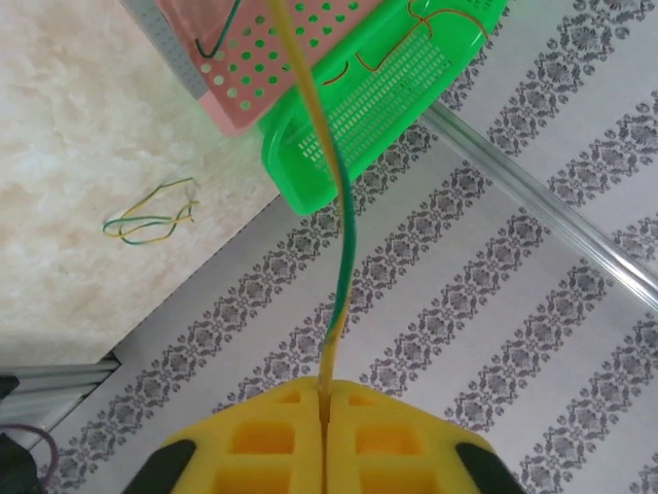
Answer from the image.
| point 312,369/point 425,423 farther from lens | point 312,369 |
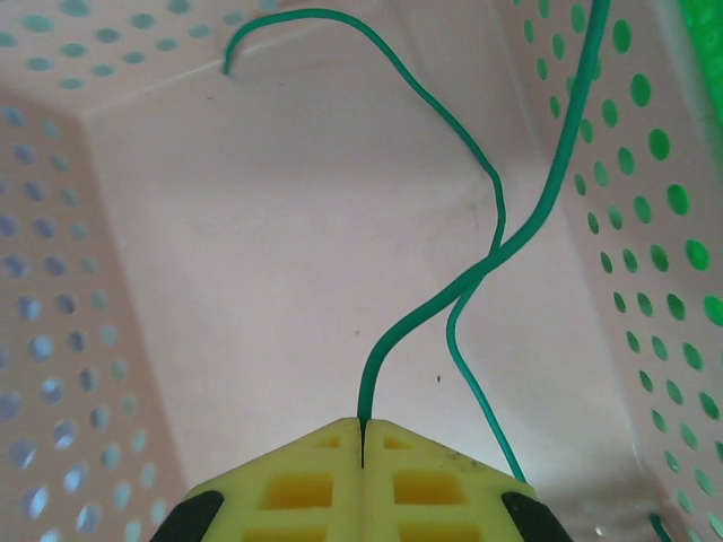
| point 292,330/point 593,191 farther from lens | point 292,330 |
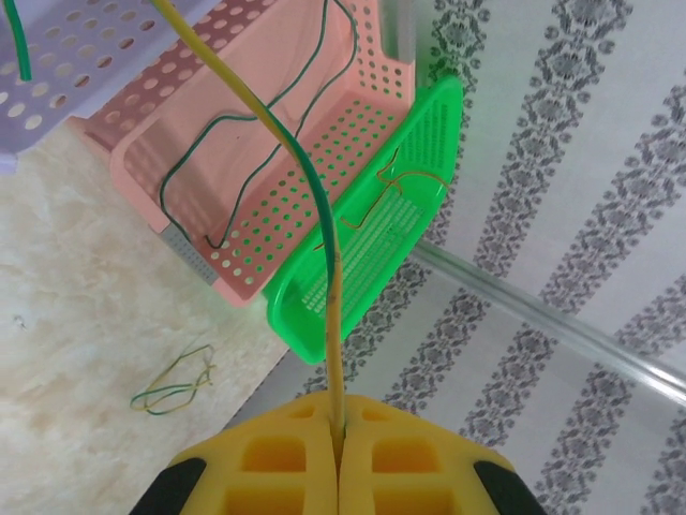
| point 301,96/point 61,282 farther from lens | point 301,96 |
